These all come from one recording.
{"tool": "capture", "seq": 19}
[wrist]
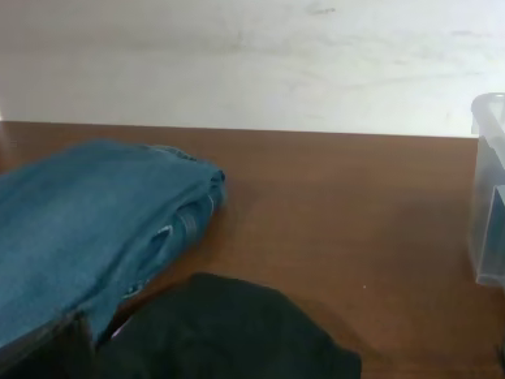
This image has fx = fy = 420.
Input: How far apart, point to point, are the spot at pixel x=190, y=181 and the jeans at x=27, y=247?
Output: 13.6 centimeters.
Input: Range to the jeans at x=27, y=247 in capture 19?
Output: 32.6 centimeters.
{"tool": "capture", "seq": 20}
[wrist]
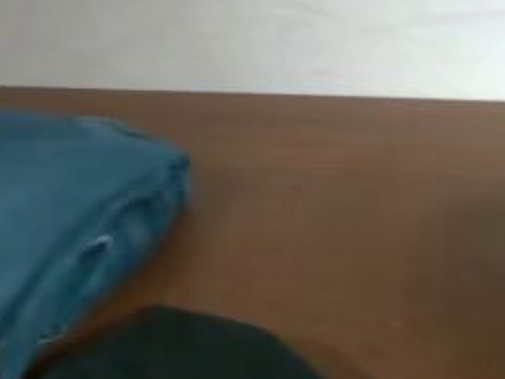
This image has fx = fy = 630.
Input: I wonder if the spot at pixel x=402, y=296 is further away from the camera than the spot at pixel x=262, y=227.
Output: No.
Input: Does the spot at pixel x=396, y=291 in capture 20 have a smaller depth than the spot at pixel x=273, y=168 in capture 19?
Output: Yes.
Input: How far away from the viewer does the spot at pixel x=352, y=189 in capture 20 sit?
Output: 47.0 centimeters.
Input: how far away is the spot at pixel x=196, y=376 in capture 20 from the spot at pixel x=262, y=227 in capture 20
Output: 17.6 centimeters.
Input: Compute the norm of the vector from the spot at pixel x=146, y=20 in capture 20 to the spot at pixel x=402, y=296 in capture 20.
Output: 39.3 centimeters.
